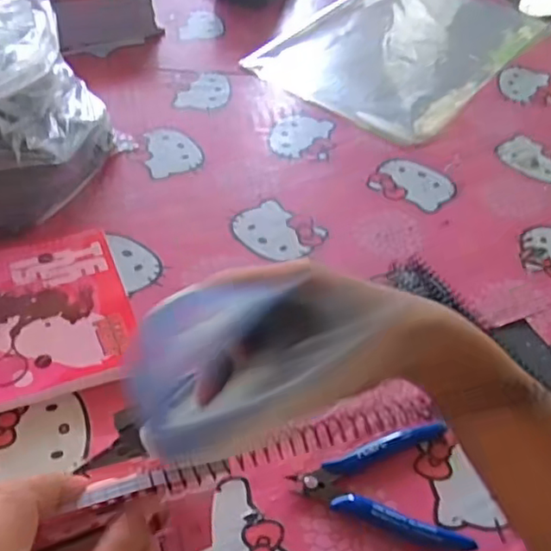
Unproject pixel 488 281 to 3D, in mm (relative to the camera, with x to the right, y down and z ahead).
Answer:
(191, 6, 560)

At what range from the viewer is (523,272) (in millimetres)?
575

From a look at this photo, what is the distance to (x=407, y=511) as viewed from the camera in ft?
1.345

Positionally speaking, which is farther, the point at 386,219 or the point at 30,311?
the point at 386,219

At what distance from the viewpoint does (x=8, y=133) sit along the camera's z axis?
514 millimetres

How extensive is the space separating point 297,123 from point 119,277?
0.980 feet

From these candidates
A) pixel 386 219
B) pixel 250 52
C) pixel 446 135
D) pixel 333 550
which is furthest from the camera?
pixel 250 52

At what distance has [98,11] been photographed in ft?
2.425

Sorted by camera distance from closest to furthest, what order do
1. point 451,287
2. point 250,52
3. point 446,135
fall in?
point 451,287 < point 446,135 < point 250,52

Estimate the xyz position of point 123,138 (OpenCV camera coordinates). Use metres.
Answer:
(-0.161, -0.144, 0.650)

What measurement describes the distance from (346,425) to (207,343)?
0.283m

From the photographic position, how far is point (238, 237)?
0.574m

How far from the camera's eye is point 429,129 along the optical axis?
708 mm

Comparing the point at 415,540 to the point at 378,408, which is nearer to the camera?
the point at 415,540

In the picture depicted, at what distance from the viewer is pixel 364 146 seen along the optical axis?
0.682 meters

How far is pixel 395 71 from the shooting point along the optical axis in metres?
0.775

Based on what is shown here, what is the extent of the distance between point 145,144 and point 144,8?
226mm

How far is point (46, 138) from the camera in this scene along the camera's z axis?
538mm

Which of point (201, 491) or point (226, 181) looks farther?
point (226, 181)

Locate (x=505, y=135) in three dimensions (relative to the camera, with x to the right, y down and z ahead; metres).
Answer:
(0.262, -0.159, 0.717)

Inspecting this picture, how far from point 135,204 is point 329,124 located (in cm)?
24.3

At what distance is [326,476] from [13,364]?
23.7 cm

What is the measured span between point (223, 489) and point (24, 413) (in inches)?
6.05
